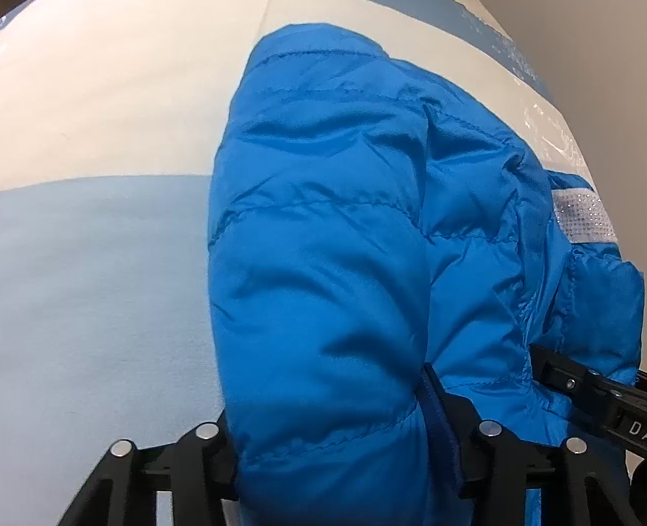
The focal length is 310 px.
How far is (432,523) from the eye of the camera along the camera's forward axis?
7.1 cm

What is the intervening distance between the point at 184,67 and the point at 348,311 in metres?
0.202

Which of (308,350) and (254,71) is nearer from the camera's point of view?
(308,350)

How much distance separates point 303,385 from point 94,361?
10.5 centimetres

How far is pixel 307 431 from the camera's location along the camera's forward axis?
0.074 m

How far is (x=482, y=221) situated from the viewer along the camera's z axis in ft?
0.427

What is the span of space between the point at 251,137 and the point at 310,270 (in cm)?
5.7

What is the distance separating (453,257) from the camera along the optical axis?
12.9 cm

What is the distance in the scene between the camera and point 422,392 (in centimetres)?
9.1

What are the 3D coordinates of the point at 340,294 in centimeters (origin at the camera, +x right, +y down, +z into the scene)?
(0.5, 0.9, 8.7)

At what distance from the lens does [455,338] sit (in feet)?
0.402

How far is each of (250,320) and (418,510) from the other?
0.082m

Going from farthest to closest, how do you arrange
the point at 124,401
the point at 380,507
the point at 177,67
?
the point at 177,67 > the point at 124,401 > the point at 380,507

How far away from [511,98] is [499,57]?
158mm

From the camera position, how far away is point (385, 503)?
7.0 cm

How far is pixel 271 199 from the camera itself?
9.6 centimetres

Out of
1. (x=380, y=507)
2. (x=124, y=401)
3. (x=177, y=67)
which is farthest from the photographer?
(x=177, y=67)

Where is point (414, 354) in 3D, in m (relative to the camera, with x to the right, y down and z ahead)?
(0.029, 0.030, 0.094)

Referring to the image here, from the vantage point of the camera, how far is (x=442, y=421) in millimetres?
76

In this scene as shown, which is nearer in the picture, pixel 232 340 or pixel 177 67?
pixel 232 340

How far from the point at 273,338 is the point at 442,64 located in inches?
13.60

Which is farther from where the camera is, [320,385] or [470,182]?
[470,182]

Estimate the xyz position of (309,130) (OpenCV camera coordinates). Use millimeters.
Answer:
(-6, -49, 107)
